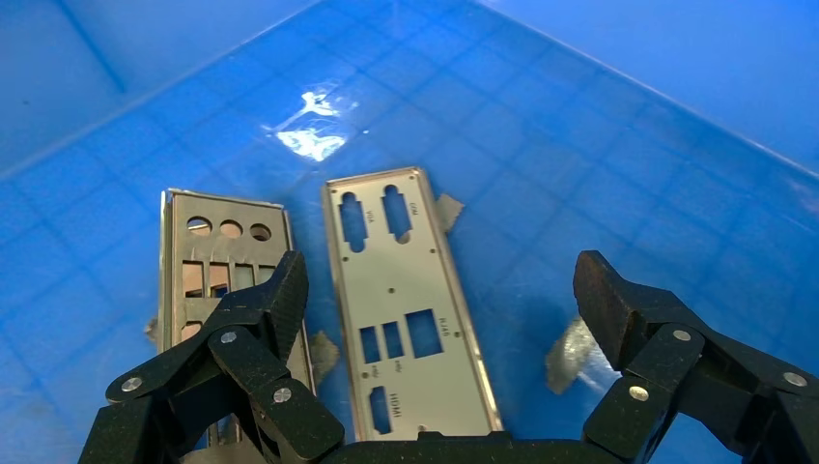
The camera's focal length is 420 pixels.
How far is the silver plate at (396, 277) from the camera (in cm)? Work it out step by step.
Actual size ≈ 4.7 cm
Edge pixels: (342, 316), (464, 298)
Size in pixels = √((464 - 342)² + (316 - 298)²) = 123 px
Distance = focal length × actual size / size in pixels = 420 × 4.7 / 123 = 16.0 cm
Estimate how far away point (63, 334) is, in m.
0.151
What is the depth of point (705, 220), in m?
0.187
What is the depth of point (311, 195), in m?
0.186
